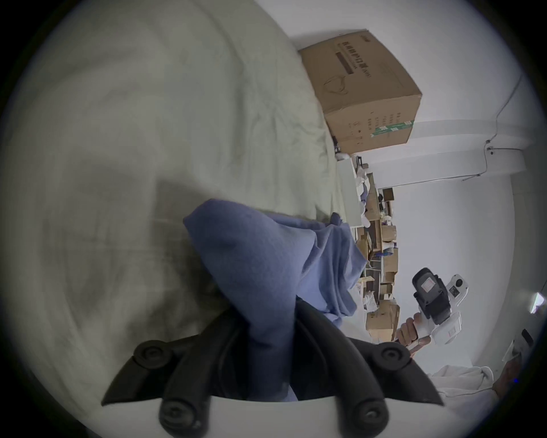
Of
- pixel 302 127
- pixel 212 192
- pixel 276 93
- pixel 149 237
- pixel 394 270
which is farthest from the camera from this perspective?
pixel 394 270

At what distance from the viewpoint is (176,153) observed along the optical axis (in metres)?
0.08

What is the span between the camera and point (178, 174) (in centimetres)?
8.3

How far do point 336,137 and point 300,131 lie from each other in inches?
26.47

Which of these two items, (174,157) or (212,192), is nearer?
(174,157)

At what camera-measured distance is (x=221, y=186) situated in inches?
4.34

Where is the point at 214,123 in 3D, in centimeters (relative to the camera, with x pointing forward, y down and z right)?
(10.6, -7.5, -4.6)

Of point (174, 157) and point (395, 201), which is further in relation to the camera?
point (395, 201)

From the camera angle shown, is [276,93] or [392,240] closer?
[276,93]

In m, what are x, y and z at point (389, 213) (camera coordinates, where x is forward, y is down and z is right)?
(2.306, -0.106, 1.961)

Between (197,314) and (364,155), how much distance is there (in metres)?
2.68

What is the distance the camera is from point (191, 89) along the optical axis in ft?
0.28

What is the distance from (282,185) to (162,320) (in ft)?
0.56

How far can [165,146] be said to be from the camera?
0.07 meters

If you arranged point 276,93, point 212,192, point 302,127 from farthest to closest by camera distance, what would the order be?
point 302,127 → point 276,93 → point 212,192

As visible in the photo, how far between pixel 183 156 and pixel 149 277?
7.2cm

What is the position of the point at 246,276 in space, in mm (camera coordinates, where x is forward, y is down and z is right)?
(68, 25, -12)

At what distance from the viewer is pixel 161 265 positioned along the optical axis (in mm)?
70

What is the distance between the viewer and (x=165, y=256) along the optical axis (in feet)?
0.24

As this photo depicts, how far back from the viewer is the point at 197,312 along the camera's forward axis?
3.23 inches

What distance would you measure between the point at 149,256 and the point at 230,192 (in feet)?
0.24

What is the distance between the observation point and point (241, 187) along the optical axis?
0.422 feet

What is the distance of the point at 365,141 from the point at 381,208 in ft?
6.25
